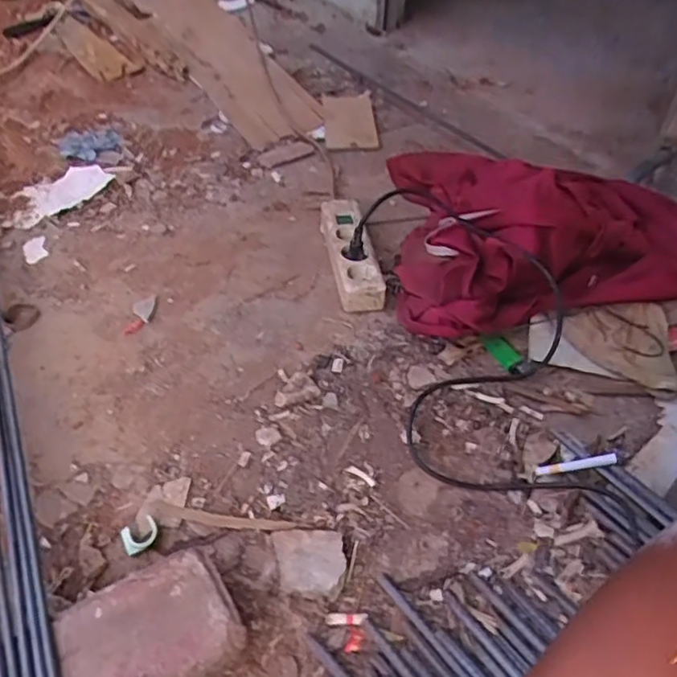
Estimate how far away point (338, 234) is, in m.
0.839
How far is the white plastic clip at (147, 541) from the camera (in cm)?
59.5
